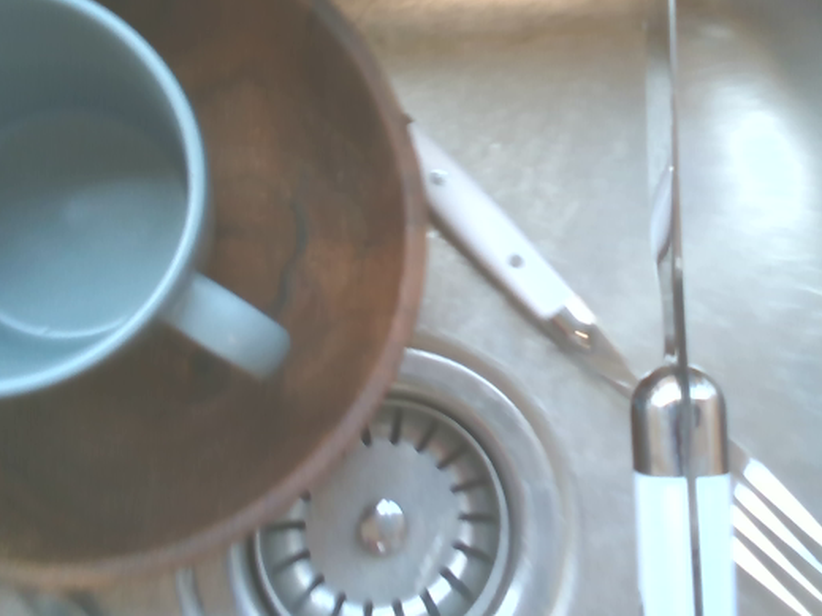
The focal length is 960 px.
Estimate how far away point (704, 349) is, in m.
0.311
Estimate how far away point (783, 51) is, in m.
0.321
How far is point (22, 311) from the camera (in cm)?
26.6
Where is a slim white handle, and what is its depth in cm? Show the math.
Location: (480, 227)
Endpoints: (458, 242), (497, 206)
Size in the image = sqrt((497 - 458)**2 + (242 - 206)**2) = 53 px
True size ~ 1.7 cm
Depth = focal length * true size / size in the image = 960 * 1.7 / 53 = 30.8 cm
